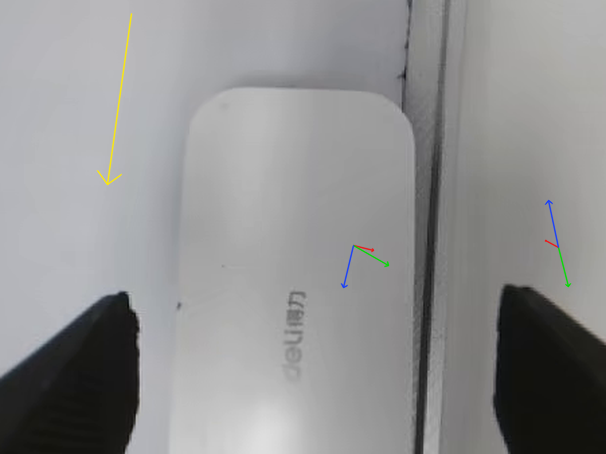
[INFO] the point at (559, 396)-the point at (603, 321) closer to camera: The point at (559, 396).
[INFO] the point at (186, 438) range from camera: 7.5 inches.
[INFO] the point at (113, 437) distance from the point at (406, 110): 5.5 inches.
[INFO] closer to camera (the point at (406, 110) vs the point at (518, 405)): The point at (518, 405).
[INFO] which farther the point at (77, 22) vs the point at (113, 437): The point at (77, 22).
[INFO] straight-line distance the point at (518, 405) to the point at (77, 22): 6.9 inches.
